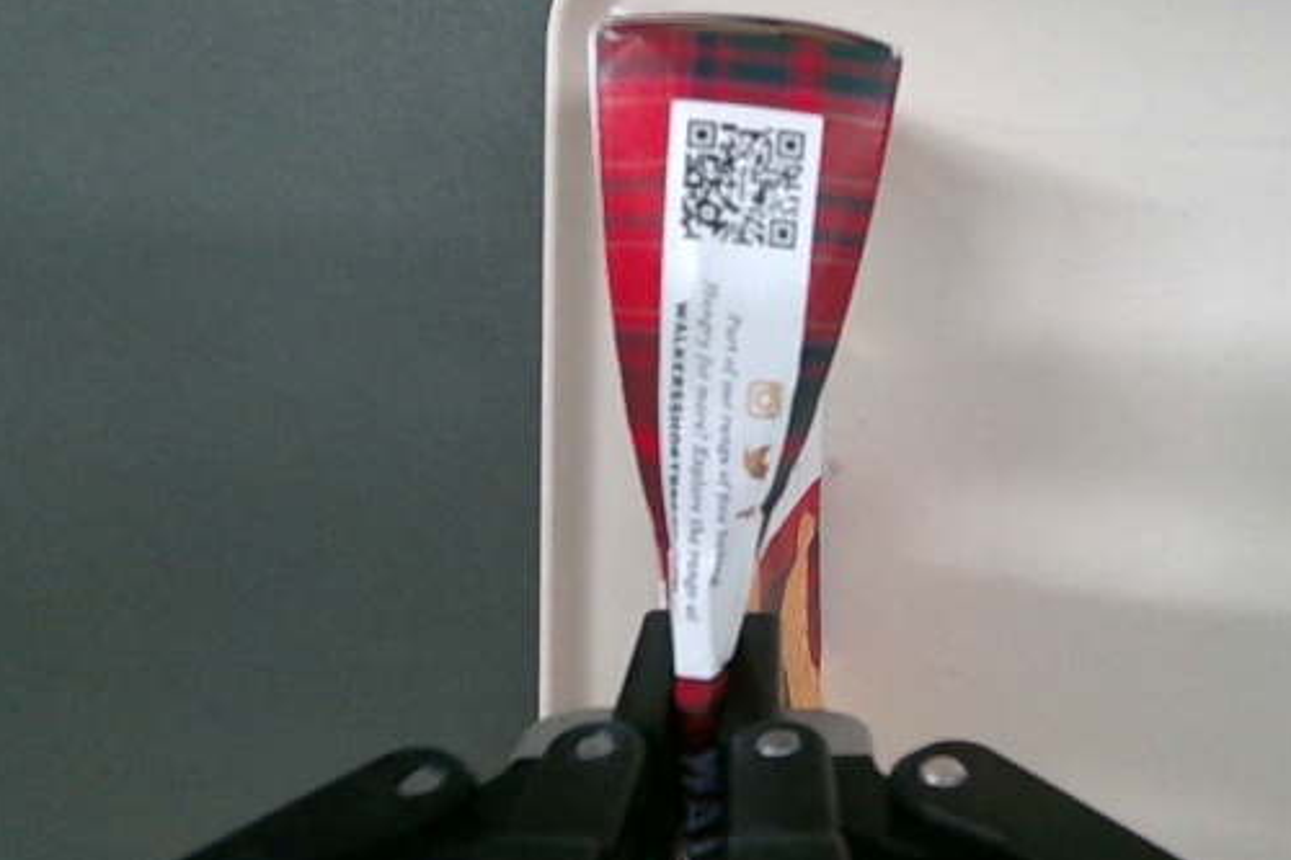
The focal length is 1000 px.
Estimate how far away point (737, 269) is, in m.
0.119
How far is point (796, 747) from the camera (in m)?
0.114
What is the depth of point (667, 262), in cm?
12.0
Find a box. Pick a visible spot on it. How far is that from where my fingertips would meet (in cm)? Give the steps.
Where the fingertips would meet: pixel (702, 654), depth ≈ 16.3 cm
Box: pixel (731, 321), depth ≈ 12.0 cm
Forward = object depth - fingertip depth = 12.0 - 16.3 = -4.3 cm
Right of the fingertips ≈ 0.7 cm
Down from the fingertips ≈ -5.4 cm
Total distance = sqrt(forward^2 + right^2 + down^2) = sqrt((-4.3)^2 + 0.7^2 + (-5.4)^2) = 6.9 cm
